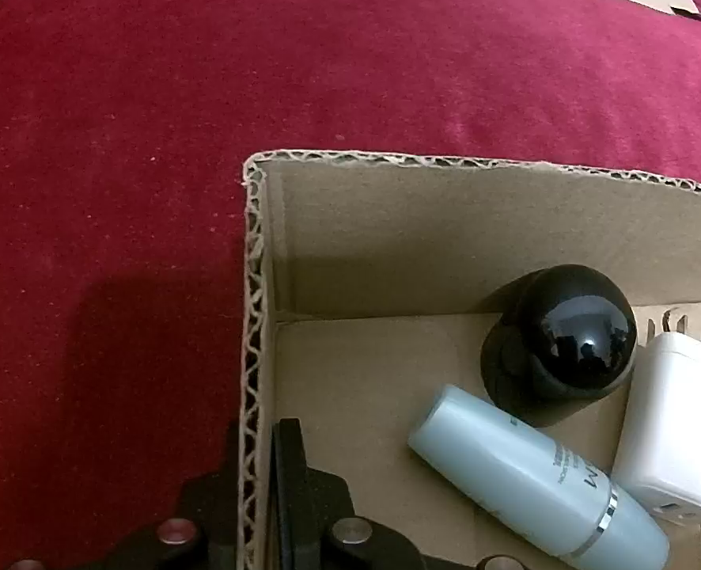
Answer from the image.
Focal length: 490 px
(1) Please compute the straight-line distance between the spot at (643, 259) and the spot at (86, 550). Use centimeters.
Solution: About 18.4 centimeters, straight-line.
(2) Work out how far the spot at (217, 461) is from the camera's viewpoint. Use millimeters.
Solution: 123 millimeters.
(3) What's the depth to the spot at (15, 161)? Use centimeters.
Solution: The depth is 17.1 centimeters.
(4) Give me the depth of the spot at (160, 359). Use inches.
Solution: About 5.3 inches from the camera.
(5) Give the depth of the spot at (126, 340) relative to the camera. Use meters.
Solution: The spot at (126, 340) sits about 0.138 meters away.
